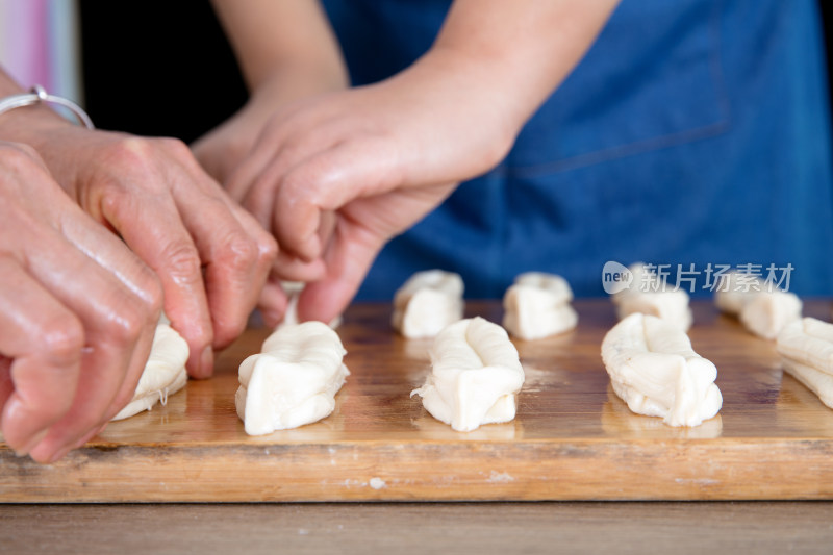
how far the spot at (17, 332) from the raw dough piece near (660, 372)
28.7 cm
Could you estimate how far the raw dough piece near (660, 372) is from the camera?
57.1 cm
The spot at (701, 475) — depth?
53.7 cm
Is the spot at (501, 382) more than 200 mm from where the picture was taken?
yes
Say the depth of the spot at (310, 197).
67.7 cm
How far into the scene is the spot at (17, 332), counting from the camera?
47.1 cm
